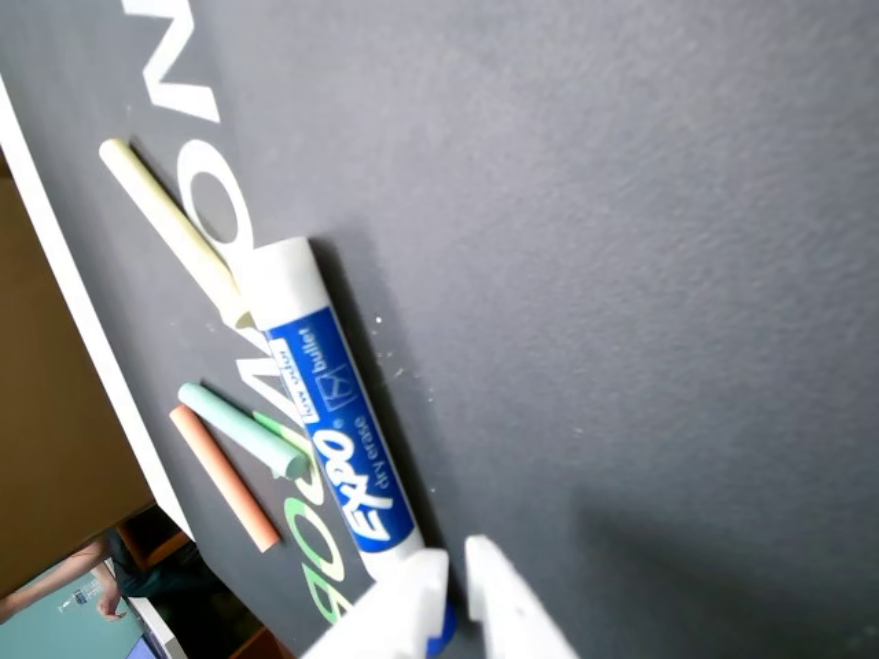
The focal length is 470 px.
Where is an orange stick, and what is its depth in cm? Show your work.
Pixel: (194, 431)
Edge pixels: (177, 406), (271, 545)
Size in the image = sqrt((271 - 177)^2 + (545 - 406)^2) = 168 px
Physical size: about 8.0 cm
Distance from the camera = focal length * physical size / size in the image = 470 * 8.0 / 168 = 22.4 cm
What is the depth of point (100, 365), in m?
0.343
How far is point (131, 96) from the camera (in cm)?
14.9
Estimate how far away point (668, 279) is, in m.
0.066
